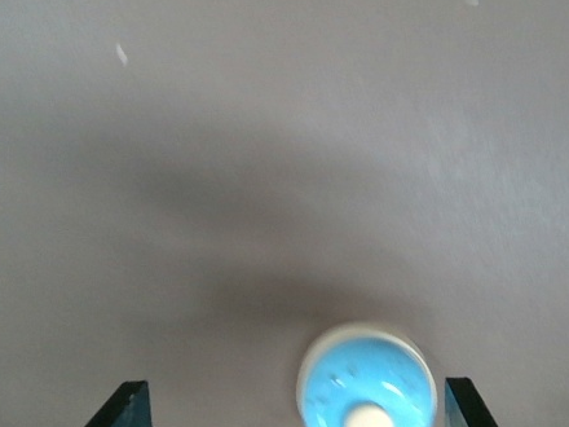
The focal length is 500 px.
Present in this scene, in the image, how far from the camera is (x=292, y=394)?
0.238 meters

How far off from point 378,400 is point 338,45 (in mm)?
153

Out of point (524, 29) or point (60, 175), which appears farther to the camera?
point (60, 175)

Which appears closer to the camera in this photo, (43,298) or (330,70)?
(330,70)

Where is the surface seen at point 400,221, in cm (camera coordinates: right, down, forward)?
(5.3, 0.4, 22.5)

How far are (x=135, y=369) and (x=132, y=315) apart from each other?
2.7 cm

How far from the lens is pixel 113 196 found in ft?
0.796

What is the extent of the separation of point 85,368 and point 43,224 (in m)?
0.072

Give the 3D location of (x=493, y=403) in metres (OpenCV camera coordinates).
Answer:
(0.097, 0.088, 0.225)

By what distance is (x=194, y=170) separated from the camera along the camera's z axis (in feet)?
0.774

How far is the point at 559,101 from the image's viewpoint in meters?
0.210

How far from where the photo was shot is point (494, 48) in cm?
21.3

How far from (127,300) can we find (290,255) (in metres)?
0.081

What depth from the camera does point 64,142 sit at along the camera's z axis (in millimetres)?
244

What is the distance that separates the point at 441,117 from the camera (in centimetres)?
21.8

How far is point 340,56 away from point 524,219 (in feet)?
0.363

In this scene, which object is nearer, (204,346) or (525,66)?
(525,66)

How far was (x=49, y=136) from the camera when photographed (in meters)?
0.244

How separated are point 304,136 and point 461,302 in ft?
0.342

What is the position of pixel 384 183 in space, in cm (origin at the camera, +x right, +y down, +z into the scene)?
(4.6, -1.4, 22.4)

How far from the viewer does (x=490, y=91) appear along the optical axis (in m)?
0.214
